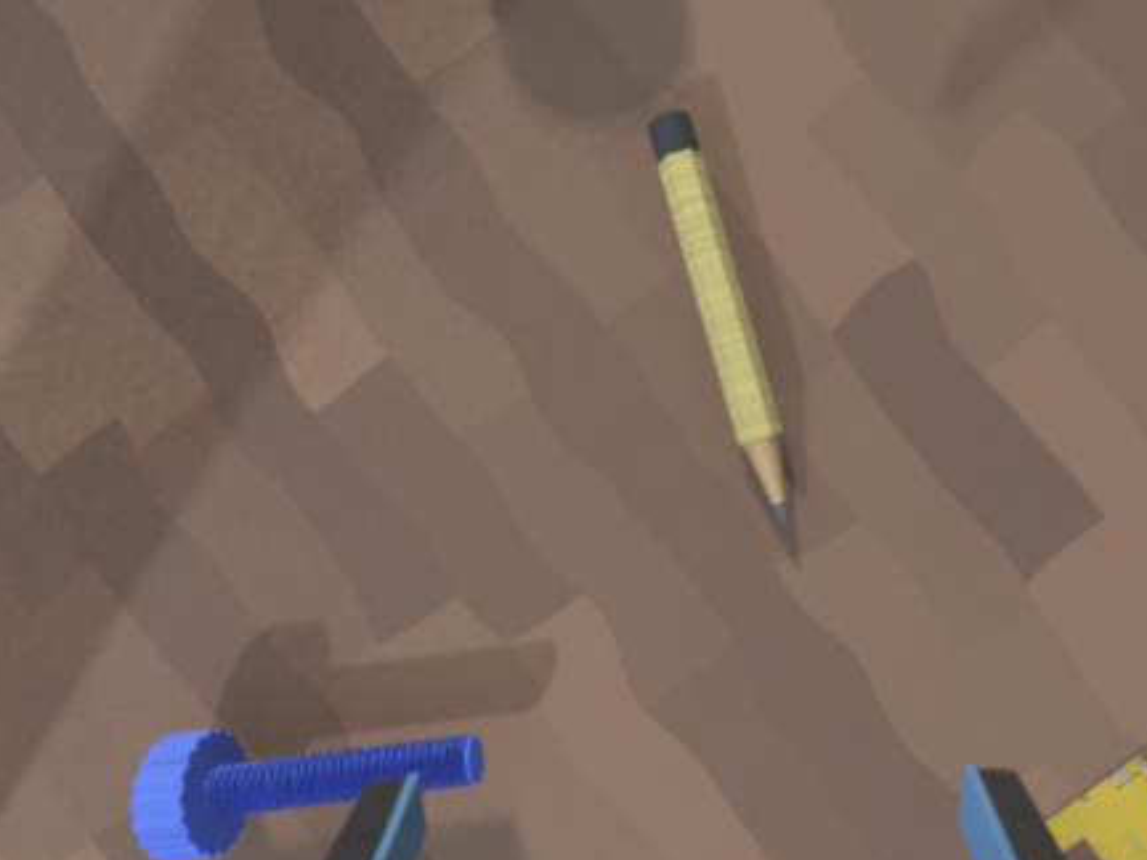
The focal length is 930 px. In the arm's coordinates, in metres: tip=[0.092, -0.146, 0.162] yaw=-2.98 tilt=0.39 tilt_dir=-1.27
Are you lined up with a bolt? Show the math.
Bolt: pixel (216, 789)
Where the gripper would land: (715, 654)
Gap right in the picture ≈ -0.114 m
Gap up in the picture ≈ -0.027 m
Picture right, in the arm's axes = (cos(yaw), sin(yaw)) = (cos(-2.98), sin(-2.98)) = (-0.987, -0.161)
Picture up, in the arm's axes = (-sin(yaw), cos(yaw)) = (0.161, -0.987)
Move = gap right * picture right + gap up * picture up = -0.114 * (-0.987, -0.161) + (-0.027) * (0.161, -0.987) = (0.108, 0.045) m
New position = tip + move = (0.092, -0.146) + (0.108, 0.045) = (0.200, -0.101) m
Length of the move = sqrt(0.108^2 + 0.045^2) = 0.117 m
Lined up (within 0.02 m)? 0.117 >= 0.02, so no
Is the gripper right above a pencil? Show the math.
Pencil: pixel (720, 298)
Where the gripper would land: (715, 654)
Gap right in the picture ≈ 0.003 m
Gap up in the picture ≈ 0.085 m
Picture right, in the arm's axes = (cos(yaw), sin(yaw)) = (cos(-2.98), sin(-2.98)) = (-0.987, -0.161)
Picture up, in the arm's axes = (-sin(yaw), cos(yaw)) = (0.161, -0.987)
Move = gap right * picture right + gap up * picture up = 0.003 * (-0.987, -0.161) + 0.085 * (0.161, -0.987) = (0.011, -0.084) m
New position = tip + move = (0.092, -0.146) + (0.011, -0.084) = (0.103, -0.230) m
Length of the move = sqrt(0.011^2 + (-0.084)^2) = 0.085 m
Lined up (within 0.02 m)? 0.085 >= 0.02, so no
